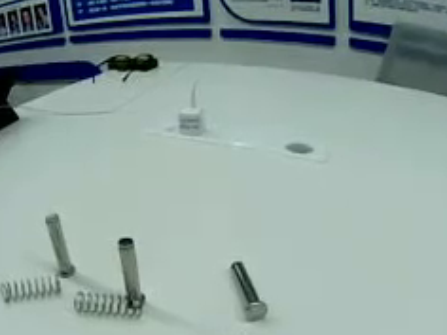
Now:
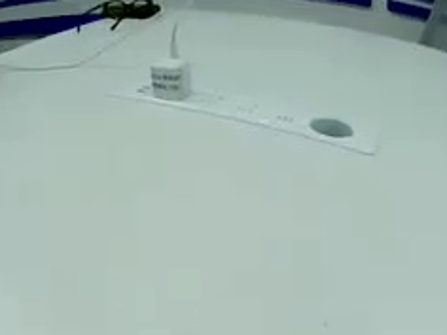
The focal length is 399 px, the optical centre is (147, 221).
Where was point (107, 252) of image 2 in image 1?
[184, 215]
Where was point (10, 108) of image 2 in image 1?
[72, 143]
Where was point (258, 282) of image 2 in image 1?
[268, 222]
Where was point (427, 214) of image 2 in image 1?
[359, 190]
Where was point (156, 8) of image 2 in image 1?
[155, 61]
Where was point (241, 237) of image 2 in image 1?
[255, 205]
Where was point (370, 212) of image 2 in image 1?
[324, 190]
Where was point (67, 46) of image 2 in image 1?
[90, 94]
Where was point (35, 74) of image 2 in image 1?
[77, 118]
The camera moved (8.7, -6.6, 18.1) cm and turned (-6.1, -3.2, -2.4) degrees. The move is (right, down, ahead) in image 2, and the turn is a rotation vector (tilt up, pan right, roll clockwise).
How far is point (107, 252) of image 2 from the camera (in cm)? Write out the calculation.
In image 1: (184, 215)
Lens distortion: small
With the camera's turn undone = (184, 215) rotated by (6.1, 3.2, 2.4) degrees = (208, 174)
Shift in x = 208 - 107 = 101 px
Pixels from centre = 208 - 147 = 61 px
Depth = (focal length * move right - pixels from centre * move ahead) / shift = (399 * 8.7 - 61 * 18.1) / 101 = (3471.3 - 1104.1) / 101 = 2367.2 / 101 = 23.4 cm
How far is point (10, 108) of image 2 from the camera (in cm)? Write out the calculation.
In image 1: (72, 143)
Lens distortion: too large to triangulate
Estimated depth ≈ 45.4 cm
